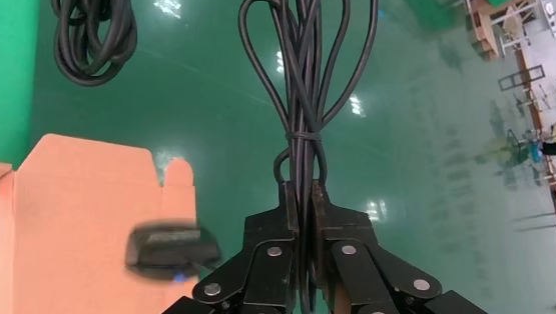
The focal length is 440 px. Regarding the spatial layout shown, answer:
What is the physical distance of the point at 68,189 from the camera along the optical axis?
509 millimetres

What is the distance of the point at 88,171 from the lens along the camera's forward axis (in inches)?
21.05

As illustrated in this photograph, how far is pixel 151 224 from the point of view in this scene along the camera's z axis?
1.884ft

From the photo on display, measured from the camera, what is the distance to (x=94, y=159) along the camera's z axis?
546 millimetres

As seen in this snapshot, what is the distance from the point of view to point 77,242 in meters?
0.50

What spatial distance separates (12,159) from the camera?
0.50 meters

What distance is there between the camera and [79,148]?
53.3 centimetres

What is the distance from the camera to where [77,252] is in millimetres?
499

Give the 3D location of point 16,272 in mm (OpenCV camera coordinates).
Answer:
(-273, 121, 443)

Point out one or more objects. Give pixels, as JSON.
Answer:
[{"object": "cord", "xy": [304, 65]}]
